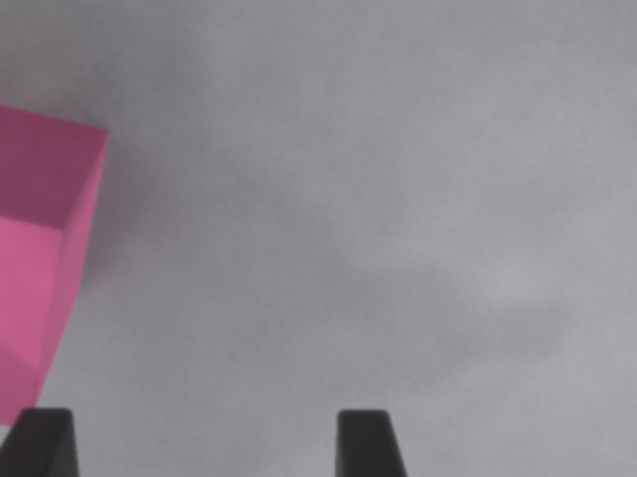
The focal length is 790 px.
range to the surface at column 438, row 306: 147 mm.
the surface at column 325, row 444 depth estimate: 162 mm.
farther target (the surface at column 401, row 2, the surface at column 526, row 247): The surface at column 526, row 247.
